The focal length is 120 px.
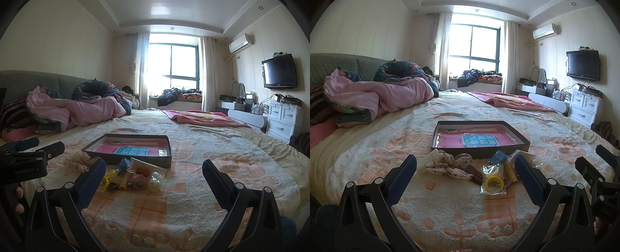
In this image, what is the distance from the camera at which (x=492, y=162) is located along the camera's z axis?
0.273 m

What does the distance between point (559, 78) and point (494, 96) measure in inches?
68.95

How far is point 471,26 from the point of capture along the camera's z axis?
2.812 metres

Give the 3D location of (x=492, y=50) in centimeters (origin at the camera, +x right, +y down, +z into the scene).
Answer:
(89.0, -229.1, 318.2)

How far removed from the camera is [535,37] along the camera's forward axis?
80.46 inches

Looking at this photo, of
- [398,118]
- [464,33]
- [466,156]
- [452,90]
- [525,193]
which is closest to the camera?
[525,193]

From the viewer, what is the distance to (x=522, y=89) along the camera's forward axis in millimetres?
2665

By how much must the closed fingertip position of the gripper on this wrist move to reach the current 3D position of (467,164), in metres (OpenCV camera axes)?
(0.006, 0.056, 0.128)

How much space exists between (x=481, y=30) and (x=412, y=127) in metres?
3.873

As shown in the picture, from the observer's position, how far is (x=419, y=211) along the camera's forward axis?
0.506 feet

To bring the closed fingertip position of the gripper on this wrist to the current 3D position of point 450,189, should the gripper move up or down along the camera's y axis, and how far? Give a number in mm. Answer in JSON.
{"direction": "down", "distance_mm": 96}

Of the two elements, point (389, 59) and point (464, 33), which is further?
point (464, 33)

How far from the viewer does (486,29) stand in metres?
2.890

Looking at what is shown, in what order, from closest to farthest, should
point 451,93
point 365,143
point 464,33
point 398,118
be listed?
point 365,143 < point 398,118 < point 451,93 < point 464,33

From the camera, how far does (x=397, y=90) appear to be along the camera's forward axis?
0.700 metres

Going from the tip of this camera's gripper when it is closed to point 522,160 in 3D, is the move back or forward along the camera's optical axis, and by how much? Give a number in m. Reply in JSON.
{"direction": "back", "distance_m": 0.034}

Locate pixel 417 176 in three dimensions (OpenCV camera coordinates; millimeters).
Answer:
(-104, 118, 234)

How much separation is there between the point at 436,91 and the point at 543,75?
2.578m

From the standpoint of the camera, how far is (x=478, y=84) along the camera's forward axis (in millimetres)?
2919

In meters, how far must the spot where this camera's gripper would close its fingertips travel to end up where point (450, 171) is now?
0.118

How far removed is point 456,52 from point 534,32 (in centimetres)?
235.2

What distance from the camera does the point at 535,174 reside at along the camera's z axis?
7.3 centimetres

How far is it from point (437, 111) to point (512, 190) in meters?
0.657

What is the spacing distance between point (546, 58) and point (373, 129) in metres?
3.290

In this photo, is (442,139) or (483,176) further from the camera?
(442,139)

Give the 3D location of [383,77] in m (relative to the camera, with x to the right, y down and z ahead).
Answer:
(-0.780, -0.447, 0.888)

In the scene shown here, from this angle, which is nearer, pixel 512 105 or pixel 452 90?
pixel 512 105
